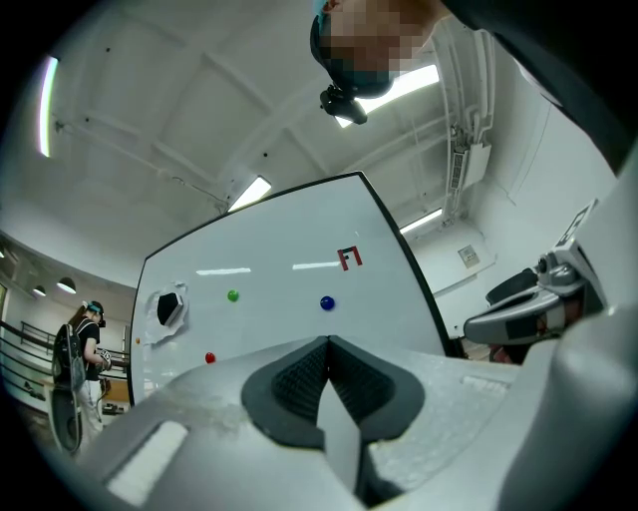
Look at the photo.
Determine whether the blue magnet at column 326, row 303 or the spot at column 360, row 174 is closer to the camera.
The blue magnet at column 326, row 303
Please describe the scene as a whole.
A gripper with dark, textured fingers is in the foreground, facing a large black-framed whiteboard that bears green, blue and red round objects, a red and black angular mark, and a black shape on a white backing. A person wearing headgear leans in from the top of the view, and another person with a backpack stands at the left near some railings. The room has white walls and a white ceiling with bright elongated lights, and grey and black equipment is visible at the right.
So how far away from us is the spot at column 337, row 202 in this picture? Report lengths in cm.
Roughly 44.1 cm
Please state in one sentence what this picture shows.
The picture is a wide-angle view from behind a dark-tipped gripper facing a whiteboard with several coloured round objects on it, in a white-walled room with people present.
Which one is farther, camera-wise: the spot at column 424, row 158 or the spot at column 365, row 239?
The spot at column 424, row 158
